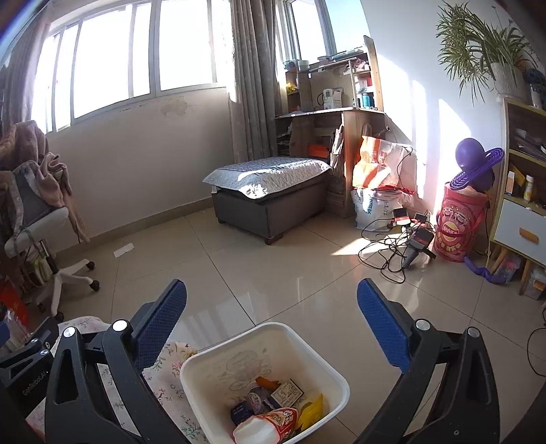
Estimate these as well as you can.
The grey ottoman at column 270, row 191 is farther from the camera than the white square bin at column 336, row 376 by 29.2 inches.
The surface at column 308, row 89 is farther from the camera than the surface at column 124, row 99 by 19.7 inches.
The surface at column 147, row 231 is farther from the camera than the surface at column 252, row 280 by 24.4 inches.
The Euclidean distance from the surface at column 351, row 242 to the grey ottoman at column 270, row 191 measures 19.8 inches.
The surface at column 252, row 280 and the white square bin at column 336, row 376 sit about 26.3 inches from each other.
The distance between the camera and the surface at column 153, row 95 comes out to 49.3 inches.
The range from the camera to the surface at column 293, row 265 is 37.3 inches.
